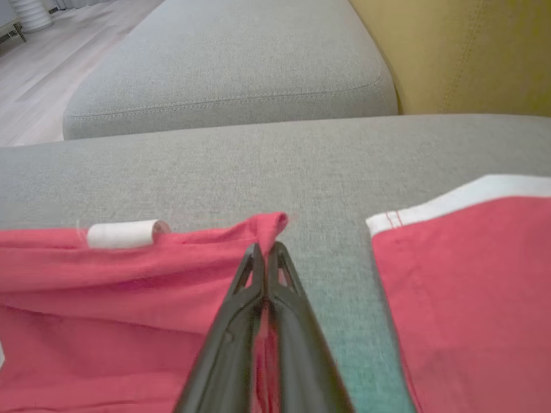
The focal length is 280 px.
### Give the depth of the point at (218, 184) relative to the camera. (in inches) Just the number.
8.4

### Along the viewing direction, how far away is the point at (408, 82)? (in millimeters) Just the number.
432

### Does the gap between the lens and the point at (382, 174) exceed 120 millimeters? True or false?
true

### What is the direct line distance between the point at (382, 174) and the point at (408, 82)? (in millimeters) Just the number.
294

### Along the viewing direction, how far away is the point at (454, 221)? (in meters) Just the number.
0.136

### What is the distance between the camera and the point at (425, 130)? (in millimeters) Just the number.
266

